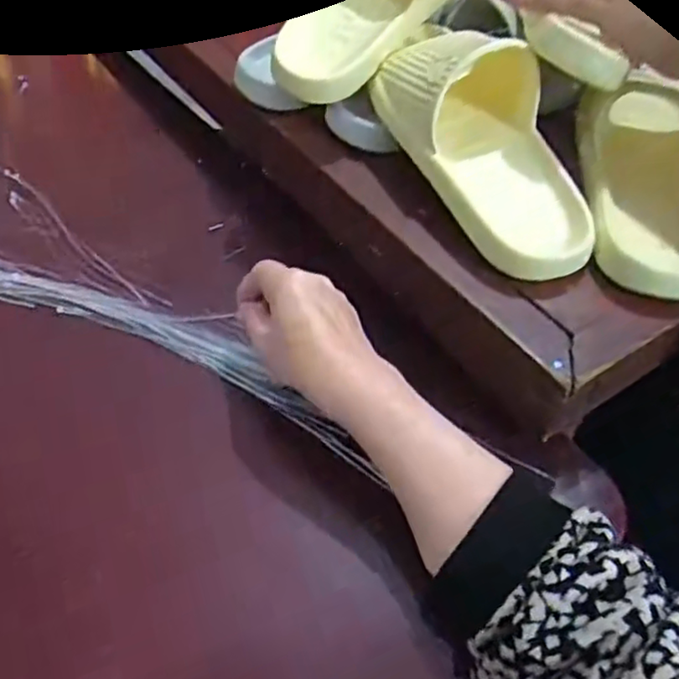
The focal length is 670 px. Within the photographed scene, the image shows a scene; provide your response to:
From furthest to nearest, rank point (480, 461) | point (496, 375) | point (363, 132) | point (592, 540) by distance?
point (363, 132)
point (496, 375)
point (480, 461)
point (592, 540)

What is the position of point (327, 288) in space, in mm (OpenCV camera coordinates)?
(-8, -34, 445)

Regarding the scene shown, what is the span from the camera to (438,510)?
37.4cm

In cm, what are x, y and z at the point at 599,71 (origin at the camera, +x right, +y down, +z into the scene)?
(18.3, -18.8, 46.9)

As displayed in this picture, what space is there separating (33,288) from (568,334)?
0.422 m

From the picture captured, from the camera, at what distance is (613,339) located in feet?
1.425

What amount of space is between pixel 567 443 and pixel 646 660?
0.167m

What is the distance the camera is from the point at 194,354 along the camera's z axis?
20.32 inches

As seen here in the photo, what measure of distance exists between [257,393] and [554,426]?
207 millimetres

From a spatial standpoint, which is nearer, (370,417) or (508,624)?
(508,624)

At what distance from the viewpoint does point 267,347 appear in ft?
1.421

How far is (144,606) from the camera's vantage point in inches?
21.33

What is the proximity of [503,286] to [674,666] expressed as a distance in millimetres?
253

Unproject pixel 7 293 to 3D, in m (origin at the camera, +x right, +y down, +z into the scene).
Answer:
(-0.275, -0.038, 0.551)

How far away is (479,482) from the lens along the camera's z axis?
14.71 inches

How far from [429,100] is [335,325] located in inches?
7.33

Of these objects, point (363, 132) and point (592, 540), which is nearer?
point (592, 540)

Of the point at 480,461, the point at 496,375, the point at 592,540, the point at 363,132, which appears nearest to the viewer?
the point at 592,540

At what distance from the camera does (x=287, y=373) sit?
1.388 ft

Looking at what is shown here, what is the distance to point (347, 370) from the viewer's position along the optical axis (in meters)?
0.409

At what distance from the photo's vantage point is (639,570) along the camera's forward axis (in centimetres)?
33.8

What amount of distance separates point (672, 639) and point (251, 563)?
0.312m

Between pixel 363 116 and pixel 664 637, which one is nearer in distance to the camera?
pixel 664 637
